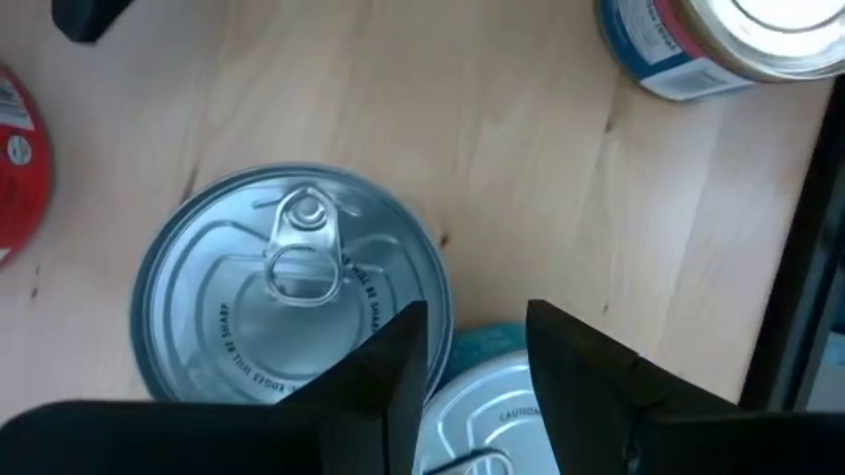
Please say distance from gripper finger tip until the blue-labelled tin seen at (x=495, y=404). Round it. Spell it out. three centimetres
